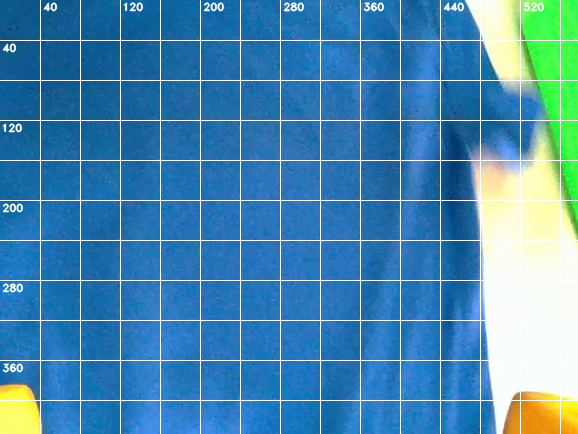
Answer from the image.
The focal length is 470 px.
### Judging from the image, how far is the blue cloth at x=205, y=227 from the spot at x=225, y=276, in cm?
3.1

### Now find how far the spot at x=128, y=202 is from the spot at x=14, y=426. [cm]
17.4

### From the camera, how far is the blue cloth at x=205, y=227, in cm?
27.0

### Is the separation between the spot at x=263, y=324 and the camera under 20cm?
no

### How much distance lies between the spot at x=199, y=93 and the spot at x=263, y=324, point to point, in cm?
14.4

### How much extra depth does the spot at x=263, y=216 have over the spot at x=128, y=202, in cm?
4.7

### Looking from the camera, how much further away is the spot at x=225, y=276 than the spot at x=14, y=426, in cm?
18.8

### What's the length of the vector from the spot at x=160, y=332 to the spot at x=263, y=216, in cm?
9.5

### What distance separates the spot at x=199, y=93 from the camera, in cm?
28.5

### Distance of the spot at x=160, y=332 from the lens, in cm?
24.1

